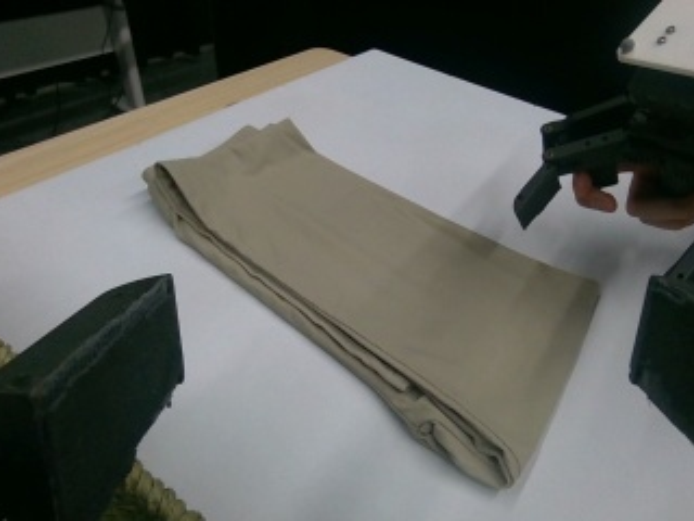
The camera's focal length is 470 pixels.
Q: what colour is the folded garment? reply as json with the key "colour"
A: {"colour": "khaki"}
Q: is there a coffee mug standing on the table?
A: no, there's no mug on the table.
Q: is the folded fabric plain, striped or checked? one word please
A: plain
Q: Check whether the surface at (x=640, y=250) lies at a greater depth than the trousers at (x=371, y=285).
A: yep
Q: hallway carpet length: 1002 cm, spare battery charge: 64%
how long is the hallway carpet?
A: 1002 cm long
